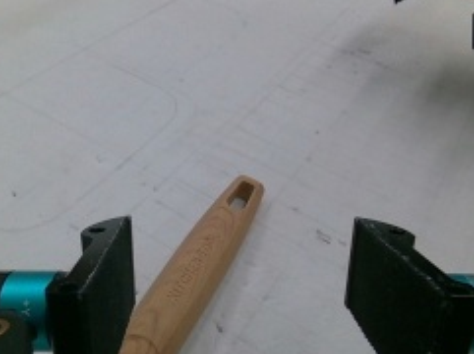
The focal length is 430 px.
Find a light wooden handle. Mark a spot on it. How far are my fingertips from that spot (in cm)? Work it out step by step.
Where the fingertips would meet: pixel (237, 256), depth ≈ 11.4 cm
Light wooden handle: pixel (176, 299), depth ≈ 16.5 cm
Forward = object depth − fingertip depth = 16.5 − 11.4 = 5.1 cm
Right of the fingertips ≈ -1.9 cm
Down from the fingertips ≈ 2.0 cm
Straight-line distance = √(forward² + right² + down²) = √(5.1² + (-1.9)² + 2.0²) = 5.8 cm
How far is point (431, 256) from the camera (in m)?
0.212
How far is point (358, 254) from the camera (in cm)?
10.8
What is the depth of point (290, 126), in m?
0.269
